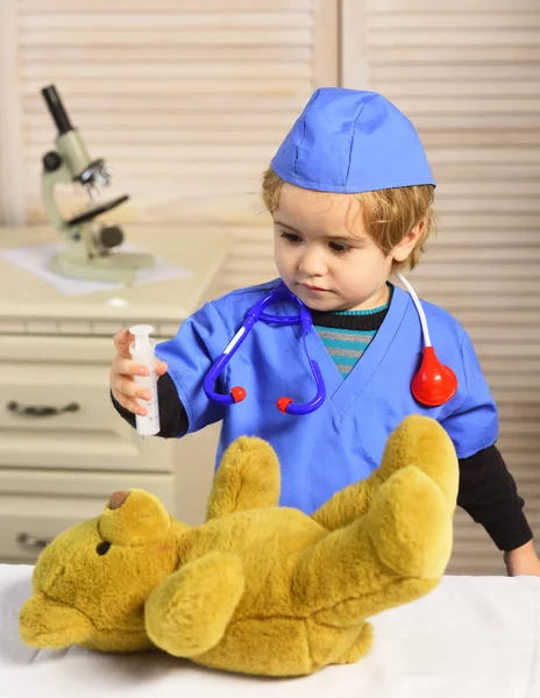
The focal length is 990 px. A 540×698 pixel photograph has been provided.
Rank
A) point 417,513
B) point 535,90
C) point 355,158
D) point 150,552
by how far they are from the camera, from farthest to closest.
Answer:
1. point 535,90
2. point 355,158
3. point 150,552
4. point 417,513

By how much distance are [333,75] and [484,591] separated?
139 cm

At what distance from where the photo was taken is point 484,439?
3.72ft

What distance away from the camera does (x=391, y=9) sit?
2.04 metres

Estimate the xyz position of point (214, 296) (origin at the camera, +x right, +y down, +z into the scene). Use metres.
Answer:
(-0.11, -0.11, 2.05)

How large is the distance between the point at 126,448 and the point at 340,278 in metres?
0.86

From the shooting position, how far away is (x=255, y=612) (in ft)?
2.51

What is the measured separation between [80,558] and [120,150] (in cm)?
148

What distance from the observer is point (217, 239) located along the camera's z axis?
82.6 inches

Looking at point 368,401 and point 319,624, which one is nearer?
point 319,624

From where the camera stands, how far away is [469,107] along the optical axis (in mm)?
2082

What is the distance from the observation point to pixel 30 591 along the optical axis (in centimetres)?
97

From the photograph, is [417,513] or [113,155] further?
[113,155]

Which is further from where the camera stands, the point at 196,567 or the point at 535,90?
the point at 535,90

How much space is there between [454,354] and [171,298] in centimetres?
69

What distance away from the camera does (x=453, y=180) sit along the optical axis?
6.93 ft

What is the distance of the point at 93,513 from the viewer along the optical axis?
1.79 m

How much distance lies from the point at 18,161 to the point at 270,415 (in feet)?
4.27

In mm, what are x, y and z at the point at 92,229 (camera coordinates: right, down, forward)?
(-351, -236, 1955)

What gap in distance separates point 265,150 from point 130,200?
12.5 inches

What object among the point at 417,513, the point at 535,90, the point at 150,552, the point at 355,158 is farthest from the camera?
the point at 535,90

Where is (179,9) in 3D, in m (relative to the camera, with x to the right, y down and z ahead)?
(-0.19, -0.71, 2.07)

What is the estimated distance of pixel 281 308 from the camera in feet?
3.59
